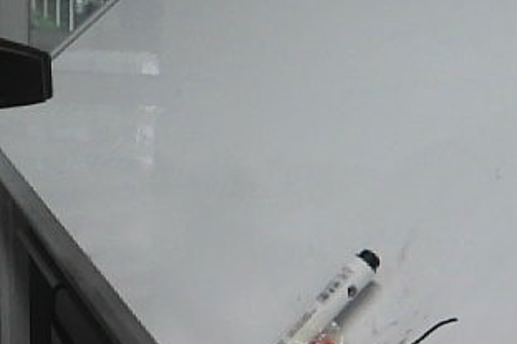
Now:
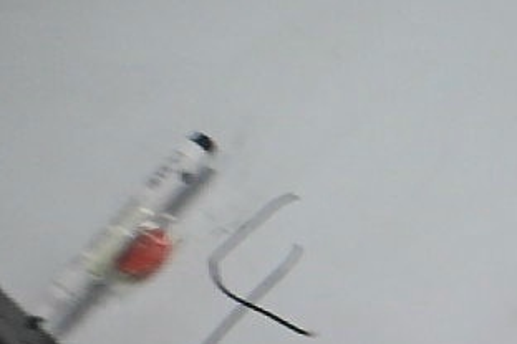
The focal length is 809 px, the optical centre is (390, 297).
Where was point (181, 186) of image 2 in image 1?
[347, 299]
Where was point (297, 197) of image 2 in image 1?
[456, 320]
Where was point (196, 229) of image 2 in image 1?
[361, 342]
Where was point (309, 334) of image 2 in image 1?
out of view
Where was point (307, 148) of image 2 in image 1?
[469, 270]
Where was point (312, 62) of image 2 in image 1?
[477, 182]
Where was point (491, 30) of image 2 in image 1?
out of view
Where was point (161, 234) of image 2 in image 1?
out of view
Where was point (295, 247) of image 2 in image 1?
out of view
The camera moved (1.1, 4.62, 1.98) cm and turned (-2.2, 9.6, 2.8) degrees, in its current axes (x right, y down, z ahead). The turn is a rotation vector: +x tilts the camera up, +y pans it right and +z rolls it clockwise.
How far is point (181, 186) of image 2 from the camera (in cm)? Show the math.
Match in image 1: (347, 299)
Lens distortion: small
Without the rotation = (347, 299) rotated by (2.2, -9.6, -2.8) degrees = (208, 273)
Shift in y = 273 - 186 = 87 px
Pixels from centre = 273 - 297 = -24 px
Depth = (focal length * move down - pixels from centre * move ahead) / shift = (809 * 4.62 - (-24) * 1.98) / 87 = (3737.58 - (-47.52)) / 87 = 3785.1 / 87 = 43.5 cm
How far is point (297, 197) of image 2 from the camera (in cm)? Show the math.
Match in image 1: (456, 320)
Lens distortion: small
Without the rotation = (456, 320) rotated by (2.2, -9.6, -2.8) degrees = (320, 289)
Shift in y = 289 - 197 = 92 px
Pixels from centre = 289 - 297 = -8 px
Depth = (focal length * move down - pixels from centre * move ahead) / shift = (809 * 4.62 - (-8) * 1.98) / 92 = (3737.58 - (-15.84)) / 92 = 3753.42 / 92 = 40.8 cm
